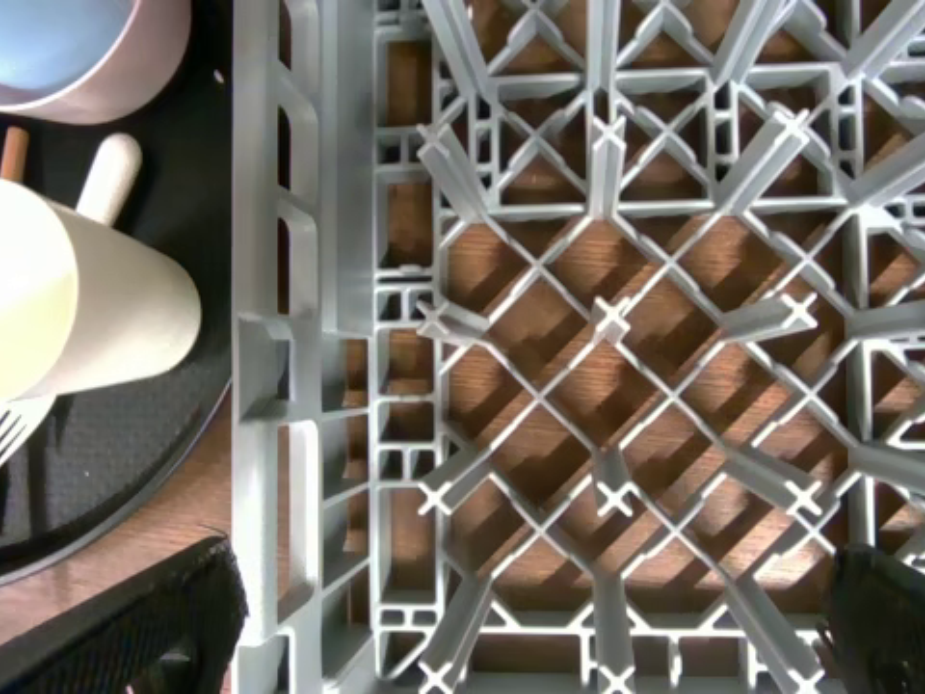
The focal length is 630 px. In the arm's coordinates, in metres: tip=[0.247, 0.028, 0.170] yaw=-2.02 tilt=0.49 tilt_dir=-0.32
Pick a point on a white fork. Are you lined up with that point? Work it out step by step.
White fork: at (14, 417)
Going straight down, the gripper lands at: (564, 449)
Gap right in the picture: about -0.258 m
Gap up in the picture: about 0.010 m
Picture right, in the arm's axes = (cos(yaw), sin(yaw)) = (cos(-2.02), sin(-2.02)) = (-0.434, -0.901)
Picture up, in the arm's axes = (-sin(yaw), cos(yaw)) = (0.901, -0.434)
Move = gap right * picture right + gap up * picture up = -0.258 * (-0.434, -0.901) + 0.010 * (0.901, -0.434) = (0.121, 0.228) m
New position = tip + move = (0.247, 0.028) + (0.121, 0.228) = (0.368, 0.256) m
Length of the move = sqrt(0.121^2 + 0.228^2) = 0.258 m
Lined up (within 0.02 m)? 0.258 >= 0.02, so no
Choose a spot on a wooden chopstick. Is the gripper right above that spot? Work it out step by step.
Wooden chopstick: at (20, 137)
Going straight down, the gripper lands at: (564, 449)
Gap right in the picture: about -0.260 m
Gap up in the picture: about 0.144 m
Picture right, in the arm's axes = (cos(yaw), sin(yaw)) = (cos(-2.02), sin(-2.02)) = (-0.434, -0.901)
Picture up, in the arm's axes = (-sin(yaw), cos(yaw)) = (0.901, -0.434)
Move = gap right * picture right + gap up * picture up = -0.260 * (-0.434, -0.901) + 0.144 * (0.901, -0.434) = (0.243, 0.172) m
New position = tip + move = (0.247, 0.028) + (0.243, 0.172) = (0.490, 0.200) m
Length of the move = sqrt(0.243^2 + 0.172^2) = 0.298 m
Lined up (within 0.02 m)? 0.298 >= 0.02, so no
